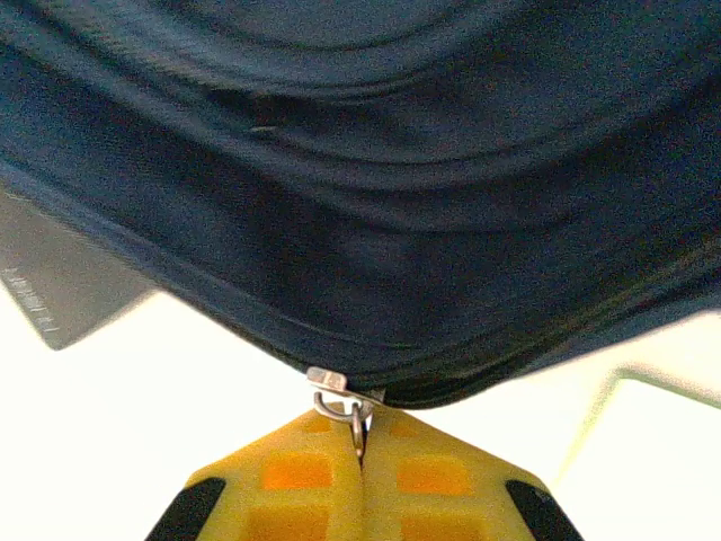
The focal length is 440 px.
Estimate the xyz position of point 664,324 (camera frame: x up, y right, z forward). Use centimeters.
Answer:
(-1.6, 8.9, 12.8)

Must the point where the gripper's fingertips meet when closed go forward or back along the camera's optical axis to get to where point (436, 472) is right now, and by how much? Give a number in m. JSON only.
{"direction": "back", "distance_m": 0.022}

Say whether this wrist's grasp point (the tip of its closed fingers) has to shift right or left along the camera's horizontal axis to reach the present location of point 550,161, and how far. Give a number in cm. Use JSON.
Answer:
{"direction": "right", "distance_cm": 5.3}

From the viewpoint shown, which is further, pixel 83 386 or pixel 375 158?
pixel 83 386

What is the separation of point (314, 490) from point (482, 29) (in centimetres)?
11.9

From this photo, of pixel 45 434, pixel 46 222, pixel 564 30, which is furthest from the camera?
pixel 45 434

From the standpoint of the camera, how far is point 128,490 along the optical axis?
0.714 ft

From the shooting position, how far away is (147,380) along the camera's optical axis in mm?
192

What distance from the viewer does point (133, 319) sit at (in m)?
0.184

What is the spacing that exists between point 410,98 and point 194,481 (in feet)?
0.360

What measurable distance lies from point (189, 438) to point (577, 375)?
161 millimetres

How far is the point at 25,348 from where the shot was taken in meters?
0.206

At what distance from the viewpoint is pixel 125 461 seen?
21.2 centimetres

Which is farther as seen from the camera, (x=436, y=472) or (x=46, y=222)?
(x=46, y=222)

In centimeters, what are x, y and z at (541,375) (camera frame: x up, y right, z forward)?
(-3.5, 6.1, 14.7)

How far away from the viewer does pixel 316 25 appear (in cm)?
12.8

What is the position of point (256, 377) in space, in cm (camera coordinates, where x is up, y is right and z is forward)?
(-4.2, -4.1, 17.6)

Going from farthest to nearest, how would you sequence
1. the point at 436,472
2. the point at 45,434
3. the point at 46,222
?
the point at 45,434
the point at 46,222
the point at 436,472

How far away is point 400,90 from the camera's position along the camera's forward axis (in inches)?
5.00

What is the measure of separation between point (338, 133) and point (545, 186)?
0.062 metres

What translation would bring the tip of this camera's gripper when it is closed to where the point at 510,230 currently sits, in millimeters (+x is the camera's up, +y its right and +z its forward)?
(45, 43, 35)

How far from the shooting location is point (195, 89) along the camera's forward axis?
5.30 inches

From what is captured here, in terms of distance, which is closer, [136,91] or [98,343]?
[136,91]

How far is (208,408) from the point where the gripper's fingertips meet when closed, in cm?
11.7

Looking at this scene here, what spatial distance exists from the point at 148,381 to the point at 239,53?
0.140 meters

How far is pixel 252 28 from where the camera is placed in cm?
12.9

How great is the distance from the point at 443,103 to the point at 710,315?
0.099 metres
